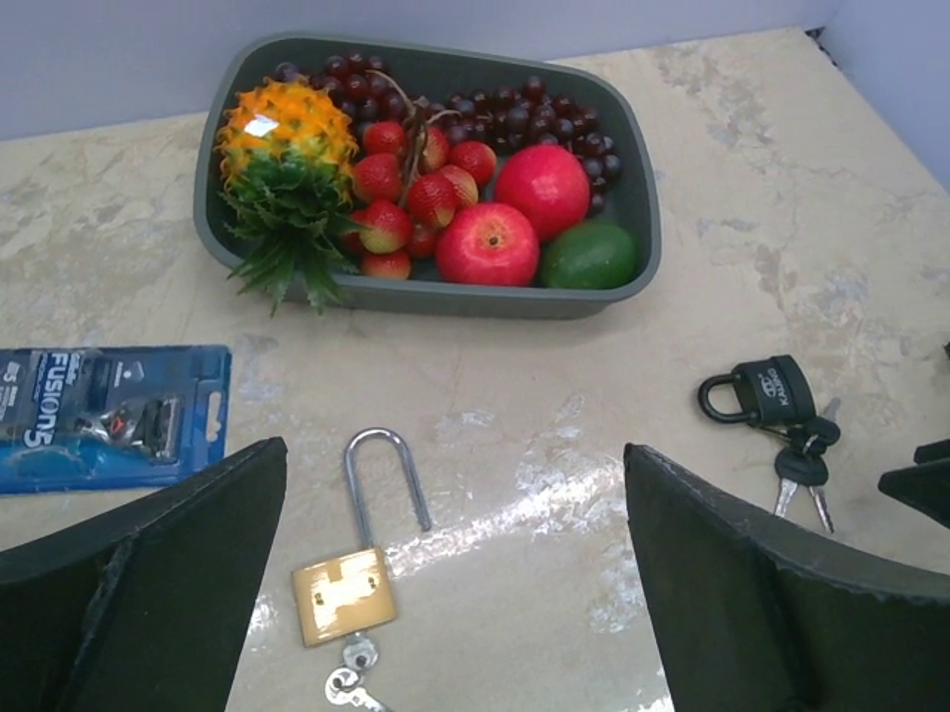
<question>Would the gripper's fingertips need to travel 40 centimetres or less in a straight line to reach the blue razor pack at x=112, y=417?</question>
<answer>yes</answer>
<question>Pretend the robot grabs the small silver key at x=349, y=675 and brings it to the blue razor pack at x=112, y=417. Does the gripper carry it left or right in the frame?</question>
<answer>left</answer>
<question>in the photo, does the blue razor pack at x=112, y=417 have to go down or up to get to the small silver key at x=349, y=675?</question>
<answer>down</answer>
